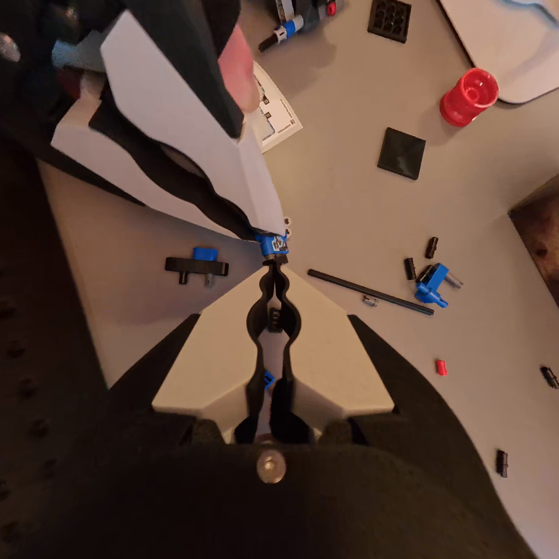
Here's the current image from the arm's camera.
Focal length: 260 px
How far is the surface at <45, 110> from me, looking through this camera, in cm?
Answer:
8.8 centimetres
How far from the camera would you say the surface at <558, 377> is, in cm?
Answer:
19.6 centimetres
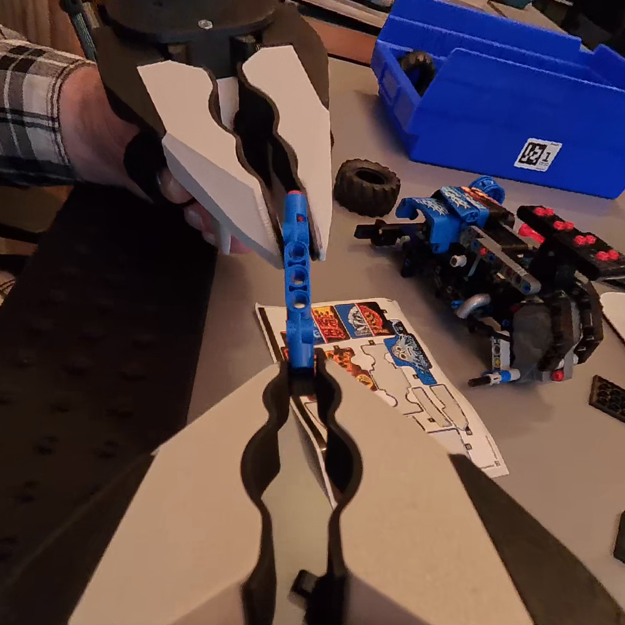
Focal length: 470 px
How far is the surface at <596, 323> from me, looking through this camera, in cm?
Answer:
27.8 centimetres
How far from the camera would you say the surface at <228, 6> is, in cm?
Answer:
22.9 centimetres
